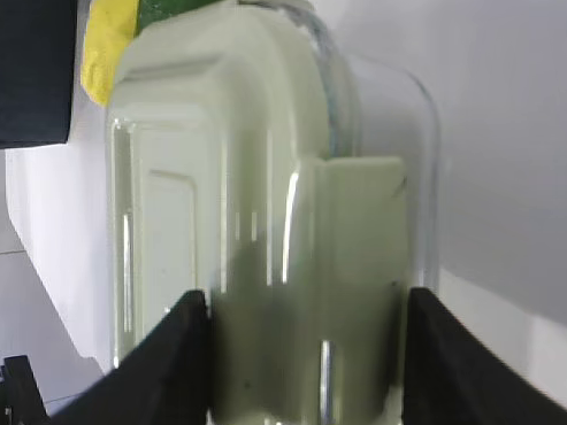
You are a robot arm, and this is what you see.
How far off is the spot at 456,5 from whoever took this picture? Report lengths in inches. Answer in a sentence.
In camera coordinates, the spot at 456,5 has a depth of 5 inches.
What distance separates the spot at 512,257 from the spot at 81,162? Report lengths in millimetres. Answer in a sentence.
The segment joining the spot at 512,257 and the spot at 81,162 has a length of 380 millimetres.
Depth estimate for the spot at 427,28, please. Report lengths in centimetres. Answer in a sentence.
In camera coordinates, the spot at 427,28 has a depth of 14 centimetres.
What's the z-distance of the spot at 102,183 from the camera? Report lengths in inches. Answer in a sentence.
The spot at 102,183 sits 16 inches from the camera.
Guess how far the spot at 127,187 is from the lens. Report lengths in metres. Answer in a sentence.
The spot at 127,187 is at a depth of 0.15 metres.
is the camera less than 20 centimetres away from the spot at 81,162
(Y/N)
N
